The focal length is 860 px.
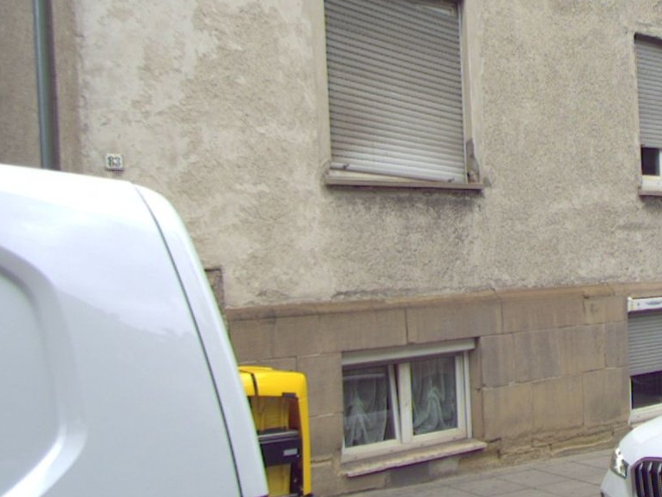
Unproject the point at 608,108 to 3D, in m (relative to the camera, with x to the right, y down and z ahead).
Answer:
(2.91, -1.41, 8.70)

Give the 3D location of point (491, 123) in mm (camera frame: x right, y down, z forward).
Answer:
(1515, -1118, 7909)

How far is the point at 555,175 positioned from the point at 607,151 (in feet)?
2.69

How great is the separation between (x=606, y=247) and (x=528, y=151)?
1.41 m

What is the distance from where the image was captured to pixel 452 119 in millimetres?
7796

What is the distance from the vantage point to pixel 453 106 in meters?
7.81

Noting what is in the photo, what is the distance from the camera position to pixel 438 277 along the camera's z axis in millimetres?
7525

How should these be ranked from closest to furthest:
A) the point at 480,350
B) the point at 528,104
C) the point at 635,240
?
the point at 480,350 < the point at 528,104 < the point at 635,240

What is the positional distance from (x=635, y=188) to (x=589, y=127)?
916 mm

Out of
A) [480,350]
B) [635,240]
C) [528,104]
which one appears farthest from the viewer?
[635,240]

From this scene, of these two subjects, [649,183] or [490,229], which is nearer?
[490,229]

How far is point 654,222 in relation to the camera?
902 centimetres

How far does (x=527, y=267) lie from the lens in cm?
807

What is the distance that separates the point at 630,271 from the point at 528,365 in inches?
71.4

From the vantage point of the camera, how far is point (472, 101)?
7.84m

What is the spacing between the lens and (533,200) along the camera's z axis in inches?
320

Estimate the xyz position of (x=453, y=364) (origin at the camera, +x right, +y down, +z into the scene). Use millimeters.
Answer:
(1161, 1036, 7860)

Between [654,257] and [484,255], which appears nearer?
[484,255]

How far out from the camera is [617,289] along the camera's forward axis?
855 centimetres

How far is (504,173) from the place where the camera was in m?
7.97

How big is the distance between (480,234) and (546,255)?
2.78 feet

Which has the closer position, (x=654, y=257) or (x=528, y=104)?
(x=528, y=104)

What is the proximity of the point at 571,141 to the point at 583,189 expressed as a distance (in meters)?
0.49
